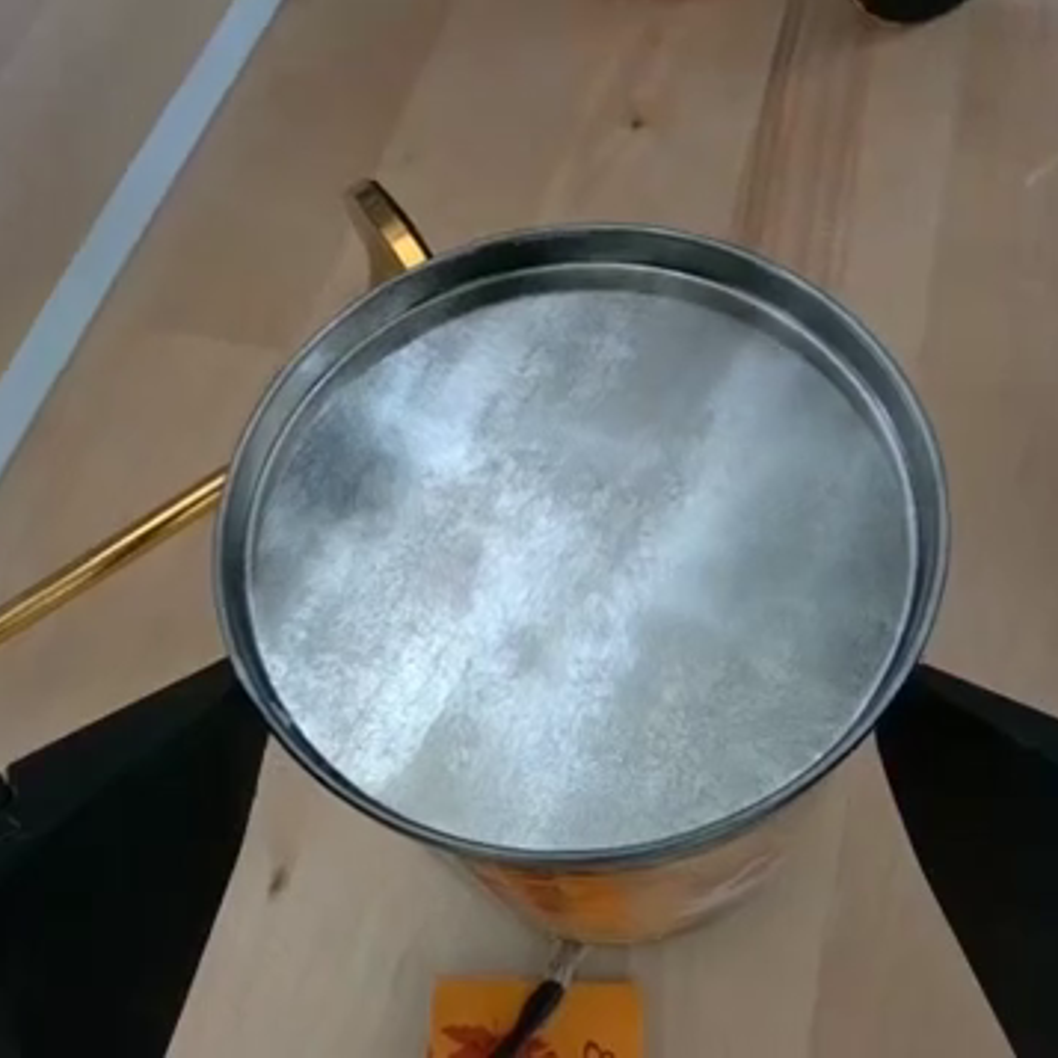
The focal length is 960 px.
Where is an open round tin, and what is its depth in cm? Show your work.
Position in the image: (582, 555)
Opposite edges: (229, 489), (934, 607)
Size in pixels = √((934 − 229)² + (607 − 489)²) = 715 px
Real size ≈ 7.1 cm
Depth = focal length × real size ÷ size in pixels = 960 × 7.1 ÷ 715 = 9.5 cm
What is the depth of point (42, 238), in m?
0.268
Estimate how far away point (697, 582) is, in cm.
9.4
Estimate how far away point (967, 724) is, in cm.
8.9
